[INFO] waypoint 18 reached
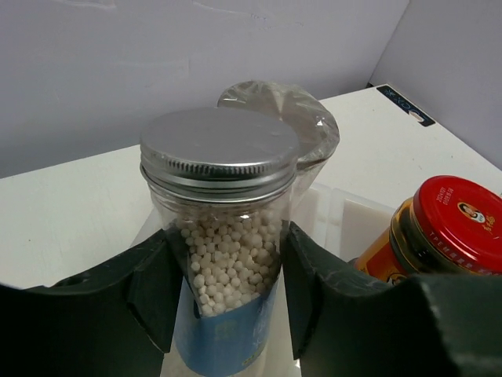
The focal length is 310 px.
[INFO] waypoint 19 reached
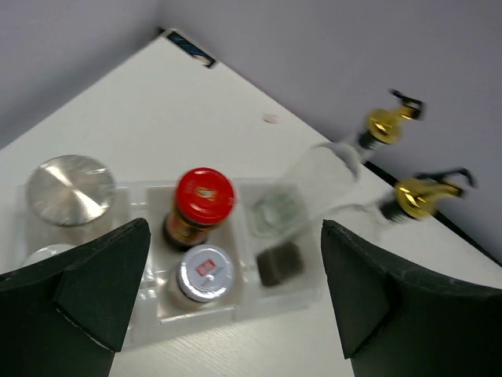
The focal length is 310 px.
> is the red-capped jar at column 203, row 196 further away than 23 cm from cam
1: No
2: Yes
2
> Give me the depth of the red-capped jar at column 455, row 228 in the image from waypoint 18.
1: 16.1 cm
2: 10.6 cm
1
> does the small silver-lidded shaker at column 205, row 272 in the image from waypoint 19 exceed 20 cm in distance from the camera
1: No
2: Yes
2
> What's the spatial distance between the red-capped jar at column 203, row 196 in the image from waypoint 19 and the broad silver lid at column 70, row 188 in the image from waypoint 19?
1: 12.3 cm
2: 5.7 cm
1
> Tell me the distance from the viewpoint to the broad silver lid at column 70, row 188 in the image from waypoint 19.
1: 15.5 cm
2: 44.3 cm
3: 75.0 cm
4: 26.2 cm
4
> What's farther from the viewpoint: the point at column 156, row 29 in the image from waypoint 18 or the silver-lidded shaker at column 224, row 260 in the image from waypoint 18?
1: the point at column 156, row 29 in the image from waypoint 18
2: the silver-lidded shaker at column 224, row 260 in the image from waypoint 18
1
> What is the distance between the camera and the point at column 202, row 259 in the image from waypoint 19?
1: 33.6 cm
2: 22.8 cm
1
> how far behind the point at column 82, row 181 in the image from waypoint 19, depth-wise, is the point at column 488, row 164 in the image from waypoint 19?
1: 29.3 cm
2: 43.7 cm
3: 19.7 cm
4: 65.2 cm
1
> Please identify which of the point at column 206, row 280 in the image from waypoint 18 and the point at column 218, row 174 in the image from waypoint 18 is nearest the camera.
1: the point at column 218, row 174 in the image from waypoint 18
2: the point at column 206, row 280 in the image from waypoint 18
1
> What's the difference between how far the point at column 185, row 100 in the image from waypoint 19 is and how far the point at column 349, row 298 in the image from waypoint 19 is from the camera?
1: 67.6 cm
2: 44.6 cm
2
